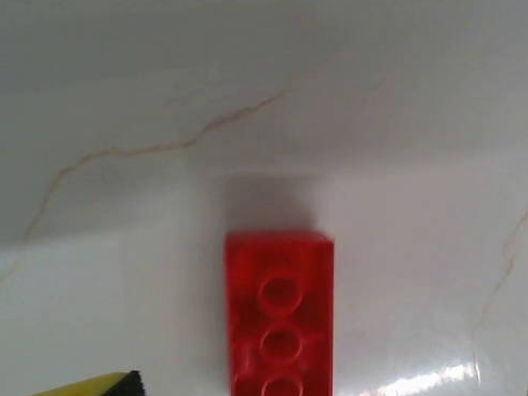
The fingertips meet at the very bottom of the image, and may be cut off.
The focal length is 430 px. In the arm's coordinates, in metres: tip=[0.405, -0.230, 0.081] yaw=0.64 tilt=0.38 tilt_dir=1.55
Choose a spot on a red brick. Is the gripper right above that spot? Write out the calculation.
Red brick: pixel (280, 336)
Going straight down, the gripper lands at: (303, 331)
Error right in the image ≈ -0.008 m
Error up in the image ≈ -0.002 m
Image right, in the arm's axes = (cos(yaw), sin(yaw)) = (cos(0.64), sin(0.64)) = (0.802, 0.597)
Image up, in the arm's axes = (-sin(yaw), cos(yaw)) = (-0.597, 0.802)
Move = error right * image right + error up * image up = -0.008 * (0.802, 0.597) + (-0.002) * (-0.597, 0.802) = (-0.005, -0.006) m
Target = tip + move = (0.405, -0.230) + (-0.005, -0.006) = (0.400, -0.236) m
Distance to move = sqrt((-0.005)^2 + (-0.006)^2) = 0.008 m
Lined up (within 0.02 m)? 0.008 < 0.02, so yes
